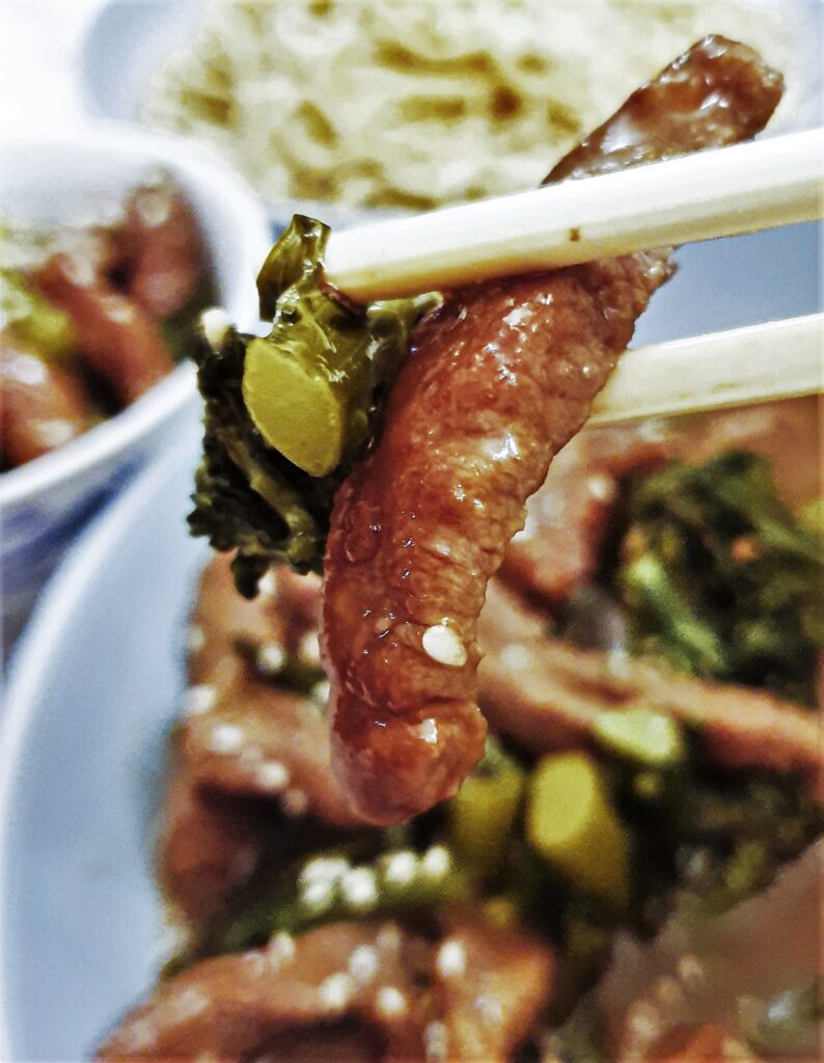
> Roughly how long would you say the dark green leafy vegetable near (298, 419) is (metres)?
0.030
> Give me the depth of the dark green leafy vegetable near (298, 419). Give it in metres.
0.106
